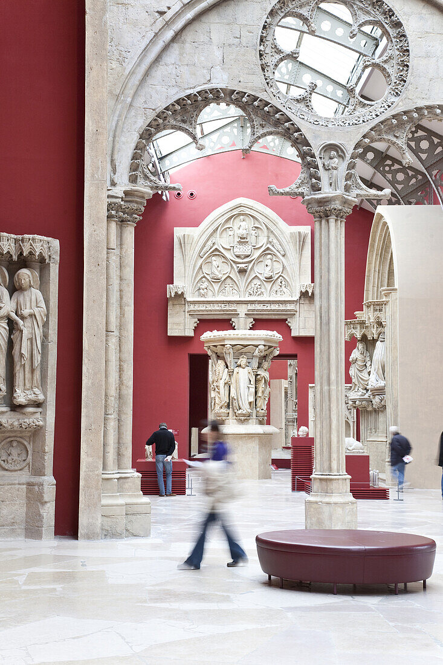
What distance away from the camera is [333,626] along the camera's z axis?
459cm

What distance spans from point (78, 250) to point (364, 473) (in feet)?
22.8

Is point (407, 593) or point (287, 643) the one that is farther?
point (407, 593)

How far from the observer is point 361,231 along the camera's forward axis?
22.5 m

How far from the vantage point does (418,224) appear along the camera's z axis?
16.0 m

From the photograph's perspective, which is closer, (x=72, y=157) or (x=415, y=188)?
(x=72, y=157)

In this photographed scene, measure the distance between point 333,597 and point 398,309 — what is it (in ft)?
36.0

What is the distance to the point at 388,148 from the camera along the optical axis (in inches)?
731

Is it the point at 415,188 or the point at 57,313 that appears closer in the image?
the point at 57,313

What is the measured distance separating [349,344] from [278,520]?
12.6 metres

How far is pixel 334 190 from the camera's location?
31.0 ft

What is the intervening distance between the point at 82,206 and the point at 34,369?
72.5 inches

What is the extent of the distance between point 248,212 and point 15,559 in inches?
638

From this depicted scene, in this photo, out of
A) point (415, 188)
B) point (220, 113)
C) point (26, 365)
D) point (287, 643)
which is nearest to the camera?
point (287, 643)

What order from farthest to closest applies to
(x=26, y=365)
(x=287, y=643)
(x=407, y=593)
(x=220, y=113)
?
(x=220, y=113), (x=26, y=365), (x=407, y=593), (x=287, y=643)

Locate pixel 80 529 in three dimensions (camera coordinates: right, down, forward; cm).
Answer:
(-145, 202, 824)

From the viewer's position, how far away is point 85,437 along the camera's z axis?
831cm

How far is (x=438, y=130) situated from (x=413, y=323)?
404 cm

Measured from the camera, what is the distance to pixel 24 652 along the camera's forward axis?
4.00 meters

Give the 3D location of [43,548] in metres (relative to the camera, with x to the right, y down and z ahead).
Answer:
(-1.69, 2.05, 7.62)

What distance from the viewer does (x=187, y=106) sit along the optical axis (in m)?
9.32

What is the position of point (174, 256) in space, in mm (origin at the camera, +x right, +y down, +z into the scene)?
(-1296, -2102, 22047)

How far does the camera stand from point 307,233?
21766 mm
